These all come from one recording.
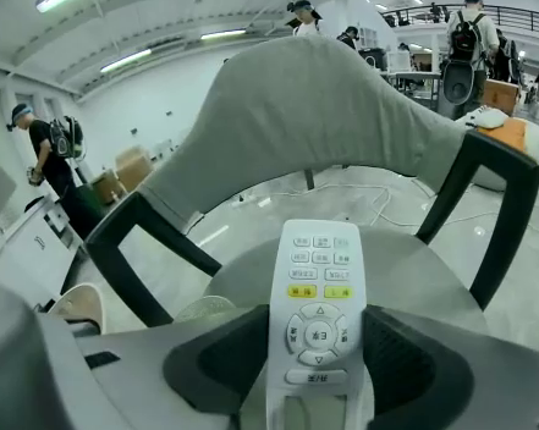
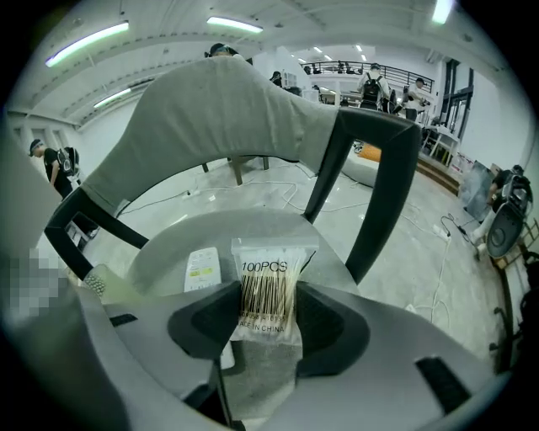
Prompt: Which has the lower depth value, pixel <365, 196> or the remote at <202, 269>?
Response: the remote at <202, 269>

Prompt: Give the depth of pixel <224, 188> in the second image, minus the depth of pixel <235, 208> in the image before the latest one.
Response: -8.8 inches

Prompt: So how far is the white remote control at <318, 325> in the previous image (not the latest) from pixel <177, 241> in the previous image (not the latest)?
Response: 11.9 inches

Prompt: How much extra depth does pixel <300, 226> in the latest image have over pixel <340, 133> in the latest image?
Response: 4.2 inches

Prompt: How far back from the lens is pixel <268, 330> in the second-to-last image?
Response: 3.5 inches

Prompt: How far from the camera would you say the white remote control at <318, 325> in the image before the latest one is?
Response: 3.2 inches

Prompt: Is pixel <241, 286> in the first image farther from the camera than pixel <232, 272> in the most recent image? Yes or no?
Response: yes

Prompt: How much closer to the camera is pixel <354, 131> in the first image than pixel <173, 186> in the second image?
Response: 45.0 inches

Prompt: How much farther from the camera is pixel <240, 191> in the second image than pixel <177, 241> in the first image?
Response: 32.8 inches

